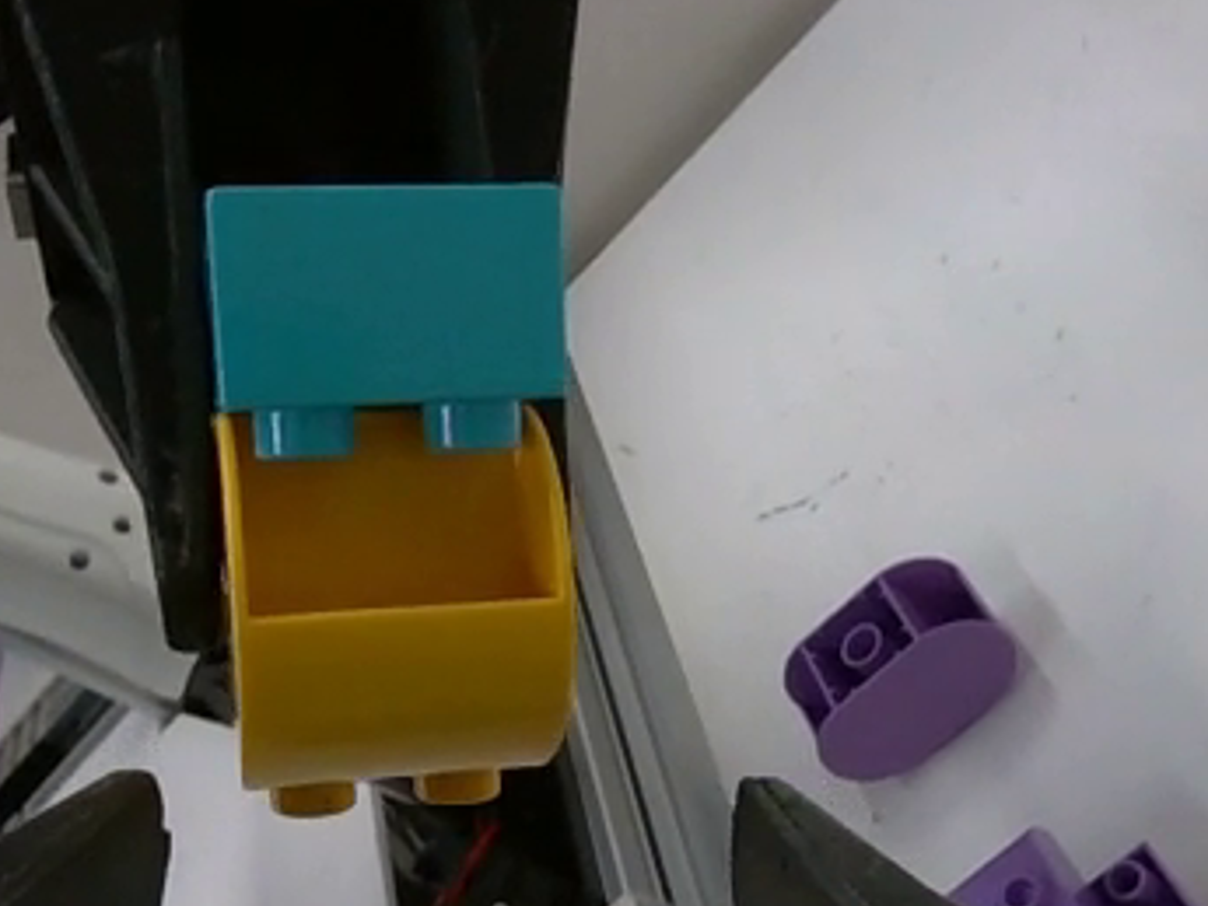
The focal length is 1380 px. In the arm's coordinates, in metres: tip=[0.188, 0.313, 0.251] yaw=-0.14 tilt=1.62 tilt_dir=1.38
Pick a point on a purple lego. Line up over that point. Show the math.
Purple lego: pixel (905, 669)
Where the gripper would land: (442, 802)
Offset right in the picture ≈ -0.035 m, after correcting for the viewing angle (in raw pixels, the point is right of the landing spot)
Offset up in the picture ≈ 0.166 m
Picture right, in the arm's axes = (cos(yaw), sin(yaw)) = (cos(-0.14), sin(-0.14)) = (0.990, -0.140)
Picture up, in the arm's axes = (-sin(yaw), cos(yaw)) = (0.140, 0.990)
Move = offset right × picture right + offset up × picture up = -0.035 × (0.990, -0.140) + 0.166 × (0.140, 0.990) = (-0.011, 0.169) m
New position = tip + move = (0.188, 0.313) + (-0.011, 0.169) = (0.177, 0.482) m
Length of the move = √((-0.011)² + 0.169²) = 0.169 m
Lined up already (within 0.02 m)? 0.169 ≥ 0.02, so no
